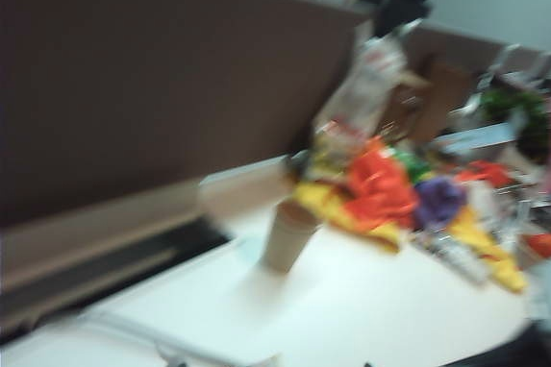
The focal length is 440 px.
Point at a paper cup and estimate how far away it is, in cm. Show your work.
Pixel: (295, 223)
Edge pixels: (265, 263), (304, 207)
Span in the image = sqrt((304 - 265)^2 + (263 - 207)^2) = 68 px
Real span ≈ 10.5 cm
Distance = focal length * real span / span in the image = 440 * 10.5 / 68 = 67.9 cm
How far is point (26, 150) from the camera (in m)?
0.47
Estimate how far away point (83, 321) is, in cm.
49.3
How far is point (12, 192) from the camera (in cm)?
49.1
